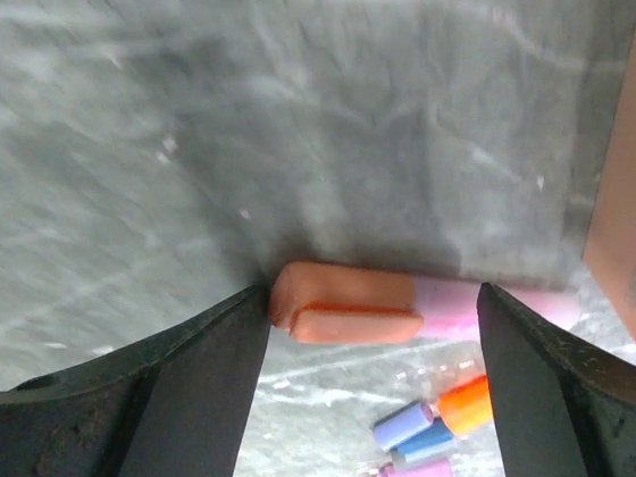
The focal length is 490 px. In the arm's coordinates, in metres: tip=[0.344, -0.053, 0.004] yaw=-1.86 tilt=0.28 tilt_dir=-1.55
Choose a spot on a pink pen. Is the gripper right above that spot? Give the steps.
Pink pen: pixel (339, 304)
Going straight down, the gripper lands at: (369, 288)
Gap right in the picture ≈ -0.011 m
Gap up in the picture ≈ 0.004 m
Picture right, in the arm's axes = (cos(yaw), sin(yaw)) = (cos(-1.86), sin(-1.86)) = (-0.285, -0.958)
Picture up, in the arm's axes = (-sin(yaw), cos(yaw)) = (0.958, -0.285)
Move = gap right * picture right + gap up * picture up = -0.011 * (-0.285, -0.958) + 0.004 * (0.958, -0.285) = (0.007, 0.009) m
Target = tip + move = (0.344, -0.053) + (0.007, 0.009) = (0.351, -0.044) m
Distance to move = sqrt(0.007^2 + 0.009^2) = 0.011 m
Lined up (within 0.02 m)? 0.011 < 0.02, so yes
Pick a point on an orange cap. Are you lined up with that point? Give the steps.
Orange cap: pixel (466, 410)
Going straight down, the gripper lands at: (369, 288)
Gap right in the picture ≈ 0.045 m
Gap up in the picture ≈ -0.111 m
Picture right, in the arm's axes = (cos(yaw), sin(yaw)) = (cos(-1.86), sin(-1.86)) = (-0.285, -0.958)
Picture up, in the arm's axes = (-sin(yaw), cos(yaw)) = (0.958, -0.285)
Move = gap right * picture right + gap up * picture up = 0.045 * (-0.285, -0.958) + (-0.111) * (0.958, -0.285) = (-0.119, -0.011) m
Target = tip + move = (0.344, -0.053) + (-0.119, -0.011) = (0.225, -0.064) m
Distance to move = sqrt((-0.119)^2 + (-0.011)^2) = 0.120 m
Lined up (within 0.02 m)? 0.120 >= 0.02, so no
